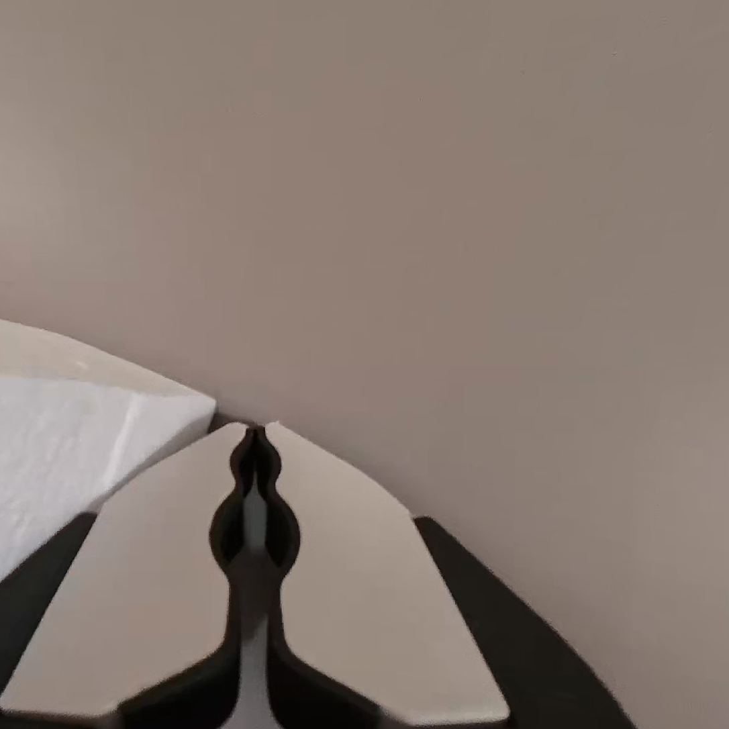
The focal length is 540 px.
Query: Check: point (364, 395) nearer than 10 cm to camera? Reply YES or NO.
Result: NO
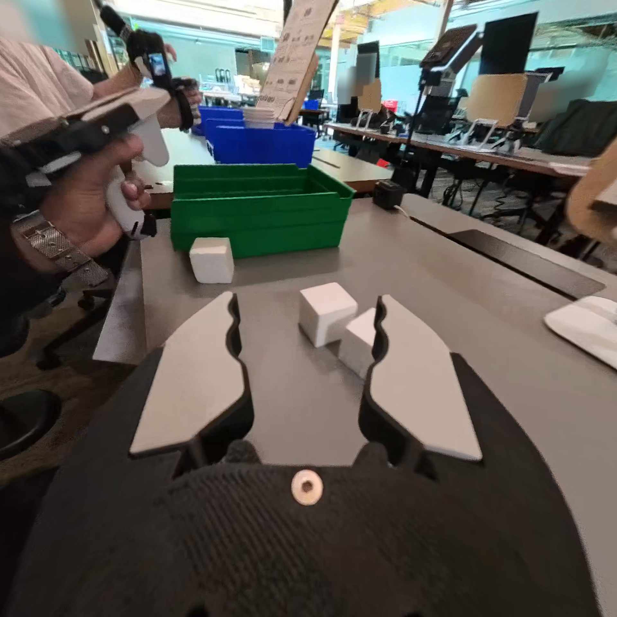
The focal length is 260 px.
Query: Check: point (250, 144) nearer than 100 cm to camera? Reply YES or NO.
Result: YES
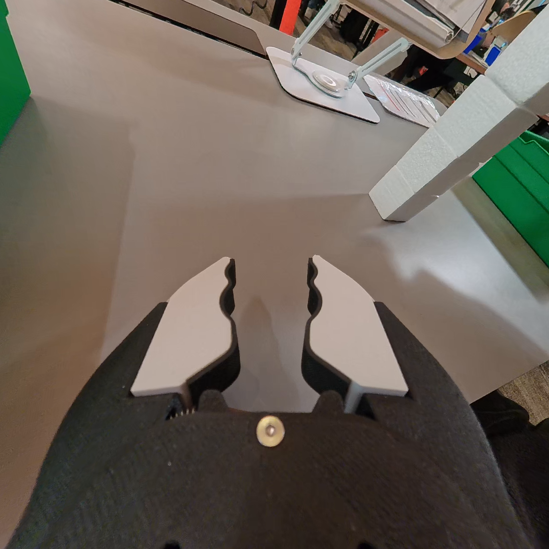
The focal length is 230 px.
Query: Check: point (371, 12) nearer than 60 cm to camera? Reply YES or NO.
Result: YES
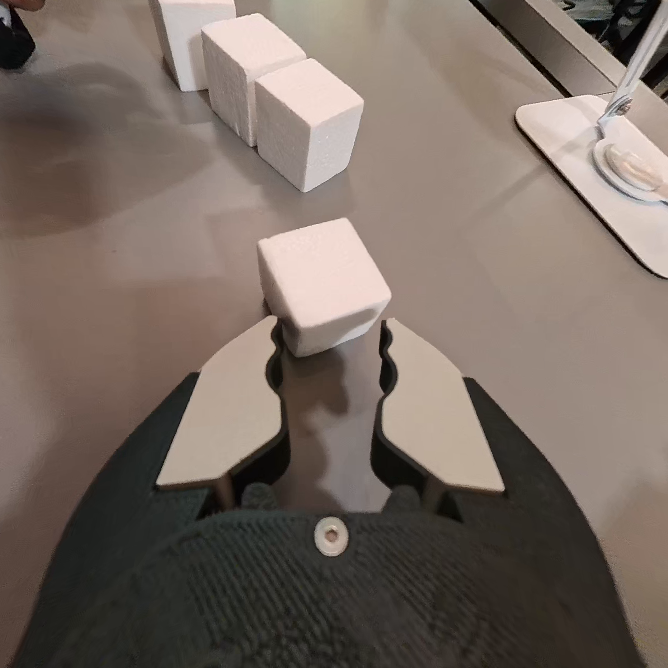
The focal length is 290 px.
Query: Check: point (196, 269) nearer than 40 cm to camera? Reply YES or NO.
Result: YES
